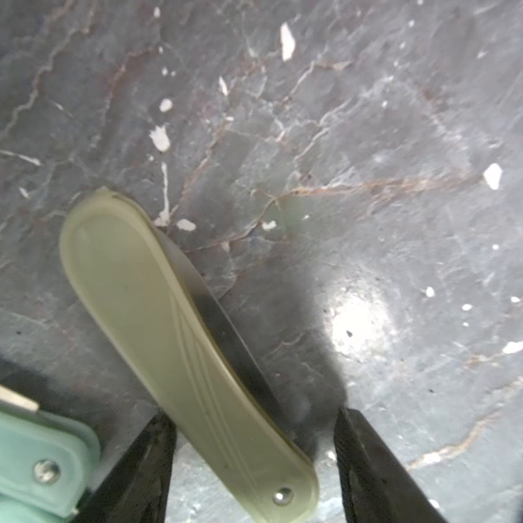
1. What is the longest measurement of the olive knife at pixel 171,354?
98mm
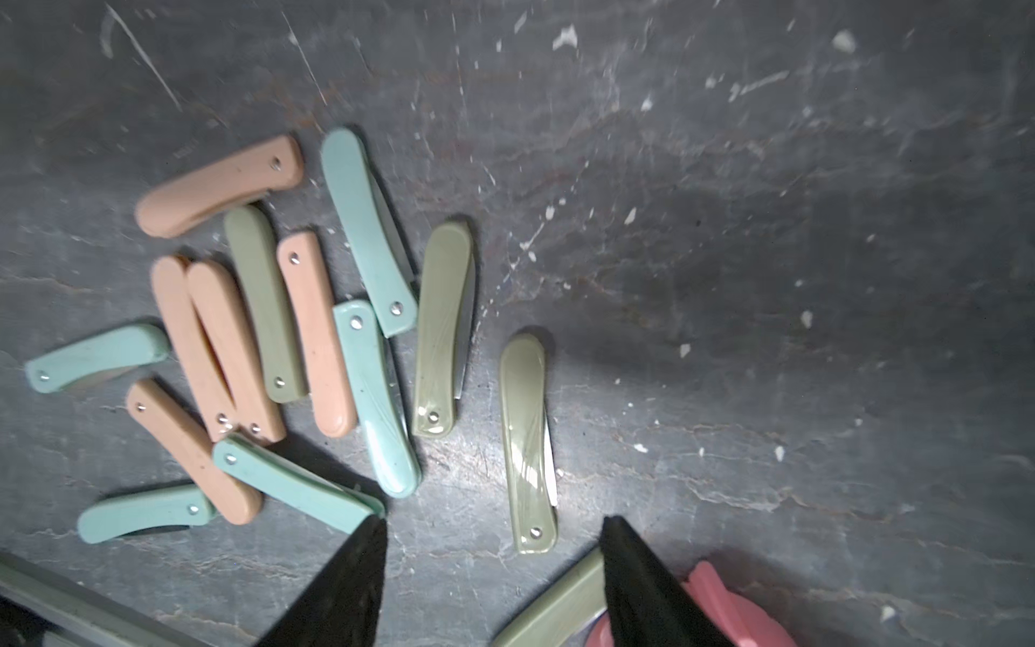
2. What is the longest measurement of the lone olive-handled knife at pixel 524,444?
105mm
